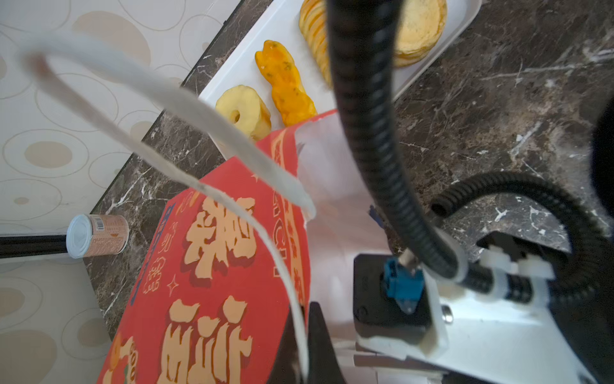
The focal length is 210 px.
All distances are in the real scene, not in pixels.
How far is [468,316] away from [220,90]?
0.426 meters

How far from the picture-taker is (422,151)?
26.5 centimetres

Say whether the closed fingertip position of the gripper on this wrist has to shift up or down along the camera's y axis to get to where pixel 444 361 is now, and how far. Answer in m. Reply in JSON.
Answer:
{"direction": "down", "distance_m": 0.019}

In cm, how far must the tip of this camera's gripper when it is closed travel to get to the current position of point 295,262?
2.2

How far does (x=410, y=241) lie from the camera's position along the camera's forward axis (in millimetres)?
65

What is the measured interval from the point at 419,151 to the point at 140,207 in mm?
509

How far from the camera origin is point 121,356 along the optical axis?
0.147m

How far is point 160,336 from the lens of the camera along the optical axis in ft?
0.443

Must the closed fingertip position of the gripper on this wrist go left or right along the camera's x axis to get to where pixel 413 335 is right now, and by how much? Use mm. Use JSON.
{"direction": "right", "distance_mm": 49}

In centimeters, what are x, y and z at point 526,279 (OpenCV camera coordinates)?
(8.1, 3.0, 7.8)

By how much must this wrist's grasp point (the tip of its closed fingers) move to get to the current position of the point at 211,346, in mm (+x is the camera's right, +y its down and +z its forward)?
(-49, 27, 21)

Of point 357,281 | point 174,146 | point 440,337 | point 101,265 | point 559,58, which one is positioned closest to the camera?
point 440,337

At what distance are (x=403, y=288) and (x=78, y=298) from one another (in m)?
0.698

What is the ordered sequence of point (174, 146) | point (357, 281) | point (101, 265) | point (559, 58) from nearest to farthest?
point (357, 281)
point (559, 58)
point (174, 146)
point (101, 265)

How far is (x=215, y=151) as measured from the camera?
38.1cm

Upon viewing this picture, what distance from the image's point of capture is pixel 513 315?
0.093 metres

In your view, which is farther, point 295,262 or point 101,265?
point 101,265

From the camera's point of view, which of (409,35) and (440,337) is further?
(409,35)

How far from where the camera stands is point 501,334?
0.305ft

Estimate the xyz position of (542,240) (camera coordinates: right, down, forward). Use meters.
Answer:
(0.241, 0.045, 0.216)

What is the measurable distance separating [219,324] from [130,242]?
436 mm

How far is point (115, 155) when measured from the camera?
0.475m

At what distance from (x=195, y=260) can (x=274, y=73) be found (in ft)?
0.880

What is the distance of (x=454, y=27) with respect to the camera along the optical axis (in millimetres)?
268

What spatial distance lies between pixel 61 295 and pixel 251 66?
0.604 m

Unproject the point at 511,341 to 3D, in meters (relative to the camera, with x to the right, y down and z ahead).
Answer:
(0.088, 0.059, 0.091)

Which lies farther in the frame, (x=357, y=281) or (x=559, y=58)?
(x=559, y=58)
